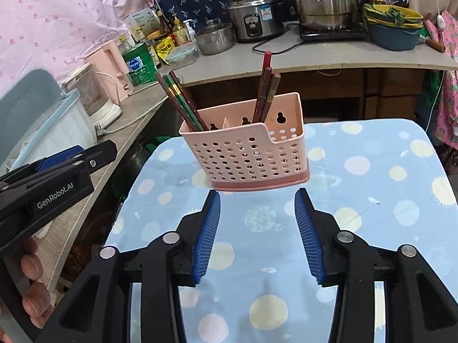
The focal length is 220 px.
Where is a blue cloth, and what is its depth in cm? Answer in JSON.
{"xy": [258, 307], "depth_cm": 23.5}
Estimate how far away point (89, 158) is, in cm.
12.2
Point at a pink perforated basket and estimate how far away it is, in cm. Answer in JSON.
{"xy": [241, 157], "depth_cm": 34.0}
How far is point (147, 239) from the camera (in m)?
0.351
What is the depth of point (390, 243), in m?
0.251
